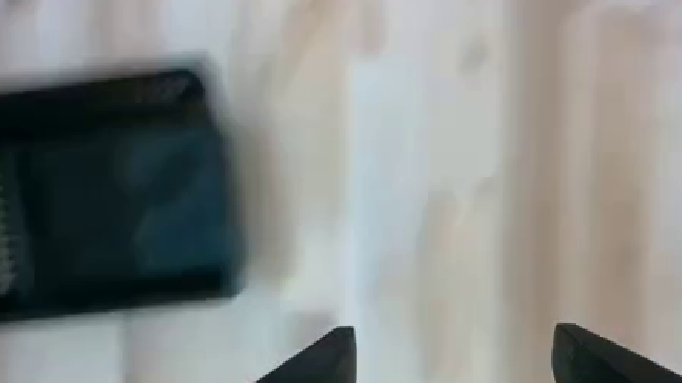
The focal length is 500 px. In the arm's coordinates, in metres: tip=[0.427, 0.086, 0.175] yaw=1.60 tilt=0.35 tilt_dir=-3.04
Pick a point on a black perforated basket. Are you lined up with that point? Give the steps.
Black perforated basket: at (65, 196)
Going straight down, the gripper lands at: (436, 294)
Offset right in the image ≈ -0.211 m
Offset up in the image ≈ 0.058 m
Image right, in the arm's axes = (cos(yaw), sin(yaw)) = (cos(1.60), sin(1.60)) = (-0.029, 1.000)
Image up, in the arm's axes = (-sin(yaw), cos(yaw)) = (-1.000, -0.029)
Move = offset right × image right + offset up × image up = -0.211 × (-0.029, 1.000) + 0.058 × (-1.000, -0.029) = (-0.052, -0.213) m
New position = tip + move = (0.427, 0.086) + (-0.052, -0.213) = (0.375, -0.127) m
Distance to move = √((-0.052)² + (-0.213)²) = 0.219 m
Lined up (within 0.02 m)? 0.219 ≥ 0.02, so no
